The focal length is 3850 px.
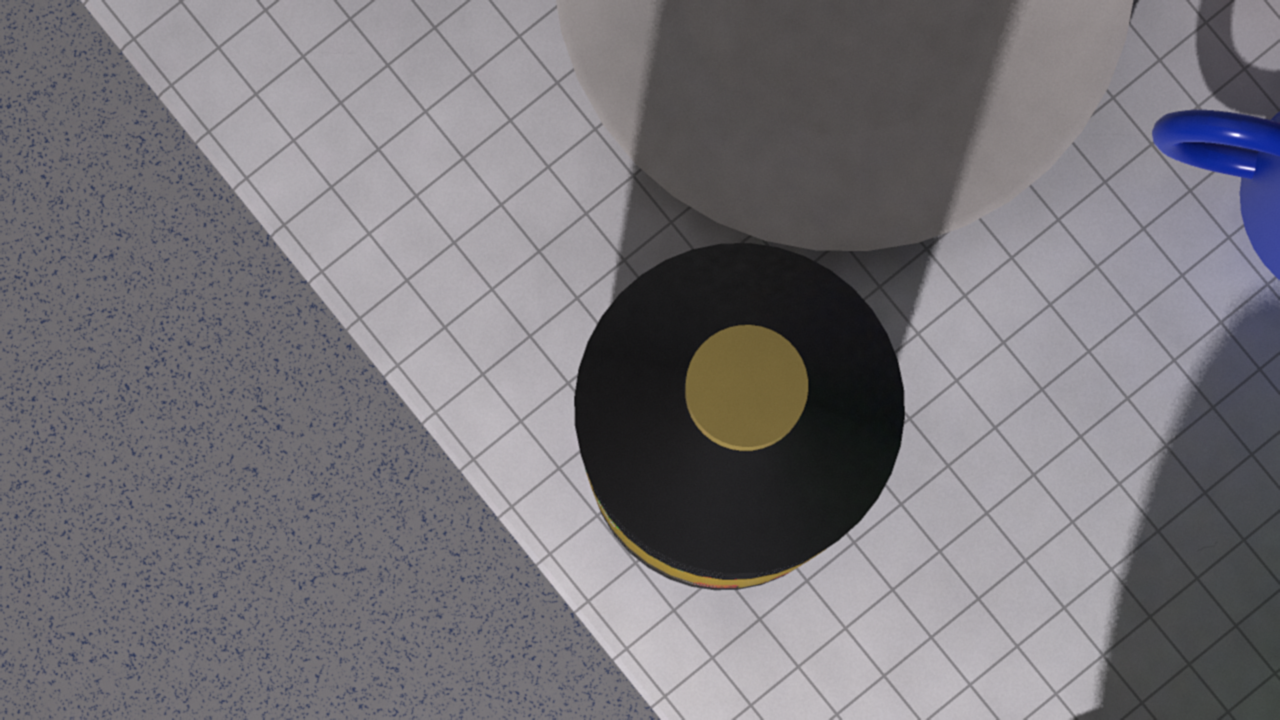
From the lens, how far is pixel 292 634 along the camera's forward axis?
2163 mm

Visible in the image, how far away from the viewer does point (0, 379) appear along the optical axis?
85.63 inches

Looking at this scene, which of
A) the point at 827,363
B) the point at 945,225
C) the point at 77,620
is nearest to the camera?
the point at 827,363

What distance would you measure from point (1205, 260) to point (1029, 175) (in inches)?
2.70

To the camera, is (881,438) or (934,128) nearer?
(881,438)

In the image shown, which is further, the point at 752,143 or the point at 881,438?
the point at 752,143

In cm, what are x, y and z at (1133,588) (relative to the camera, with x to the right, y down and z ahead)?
(16.0, 7.4, 124.8)

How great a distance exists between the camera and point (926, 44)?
4.130 ft

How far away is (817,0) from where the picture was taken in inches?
49.61

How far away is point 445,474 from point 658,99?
94.1cm

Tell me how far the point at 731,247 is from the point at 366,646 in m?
1.171

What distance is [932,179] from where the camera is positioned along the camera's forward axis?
1245mm

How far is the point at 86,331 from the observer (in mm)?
2177

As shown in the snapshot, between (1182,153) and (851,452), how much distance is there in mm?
270

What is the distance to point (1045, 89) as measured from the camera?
1246mm

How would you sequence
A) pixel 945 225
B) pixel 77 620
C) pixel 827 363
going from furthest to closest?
pixel 77 620 → pixel 945 225 → pixel 827 363

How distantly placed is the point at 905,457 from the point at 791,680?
0.081 metres

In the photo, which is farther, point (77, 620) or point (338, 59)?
point (77, 620)

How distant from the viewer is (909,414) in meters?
1.253

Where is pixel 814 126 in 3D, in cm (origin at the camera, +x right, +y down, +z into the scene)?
(5.7, -7.6, 125.7)

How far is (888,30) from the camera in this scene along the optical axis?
1259 millimetres

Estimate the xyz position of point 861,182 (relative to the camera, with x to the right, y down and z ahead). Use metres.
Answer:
(0.072, -0.058, 1.247)

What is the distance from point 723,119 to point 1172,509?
193 millimetres
